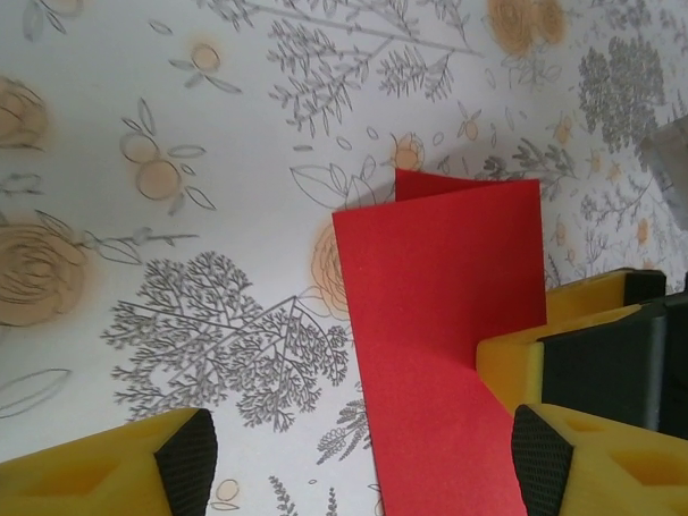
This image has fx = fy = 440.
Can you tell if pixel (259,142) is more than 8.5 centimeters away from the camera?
Yes.
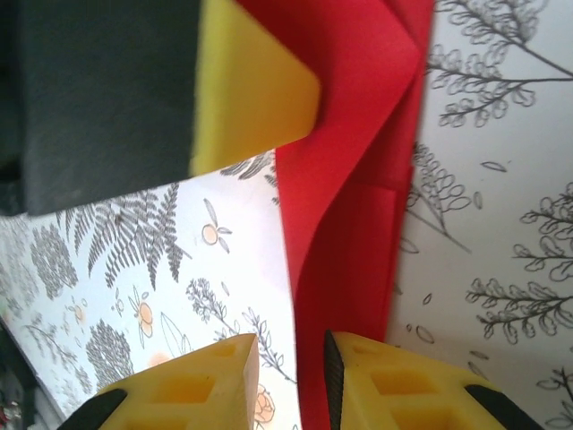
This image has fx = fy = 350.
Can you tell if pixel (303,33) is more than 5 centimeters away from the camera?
Yes.
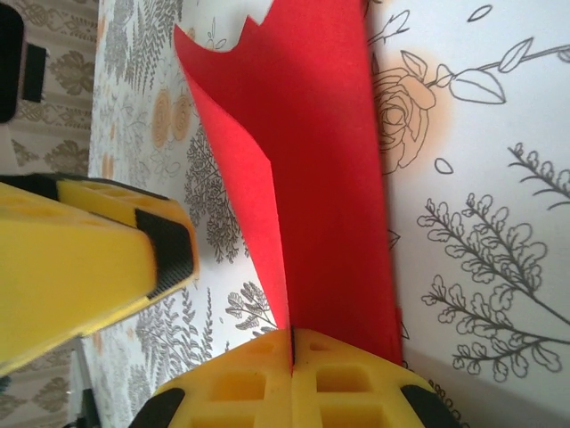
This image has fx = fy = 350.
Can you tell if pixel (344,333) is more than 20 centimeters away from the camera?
No.
